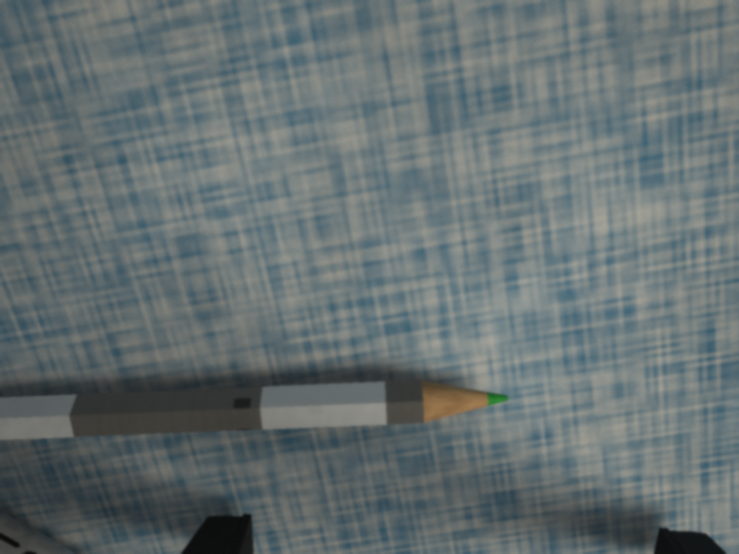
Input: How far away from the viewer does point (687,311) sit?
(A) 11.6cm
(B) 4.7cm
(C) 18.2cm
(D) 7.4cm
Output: A
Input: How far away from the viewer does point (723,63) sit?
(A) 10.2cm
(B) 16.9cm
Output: A
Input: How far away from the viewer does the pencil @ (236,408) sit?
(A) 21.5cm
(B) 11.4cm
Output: B
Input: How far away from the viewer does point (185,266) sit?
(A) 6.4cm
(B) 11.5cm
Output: B
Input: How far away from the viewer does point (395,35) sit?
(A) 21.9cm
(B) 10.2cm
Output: B
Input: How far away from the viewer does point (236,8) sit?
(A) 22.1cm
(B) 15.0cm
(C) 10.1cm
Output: C
